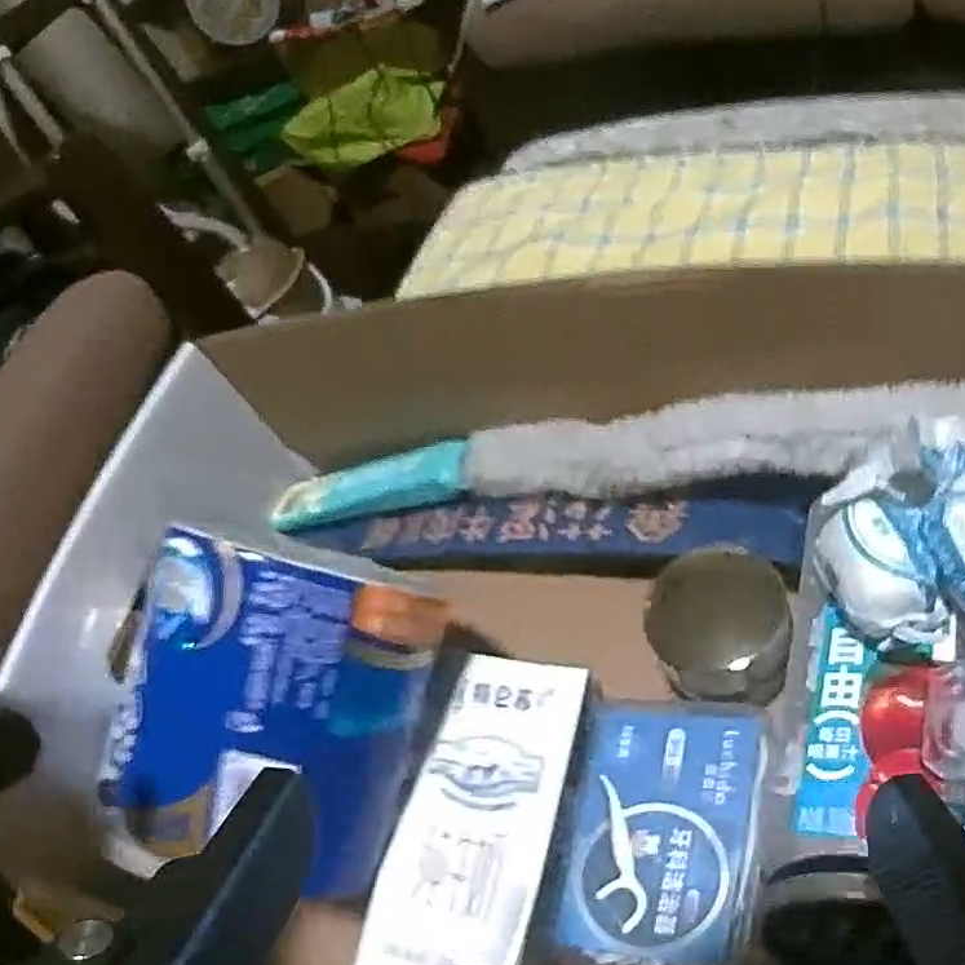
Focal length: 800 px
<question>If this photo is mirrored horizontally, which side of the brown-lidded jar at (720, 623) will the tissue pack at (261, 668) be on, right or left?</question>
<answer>right</answer>
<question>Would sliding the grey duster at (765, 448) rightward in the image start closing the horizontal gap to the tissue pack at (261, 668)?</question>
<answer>no</answer>
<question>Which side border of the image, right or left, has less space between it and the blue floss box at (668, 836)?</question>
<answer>right</answer>
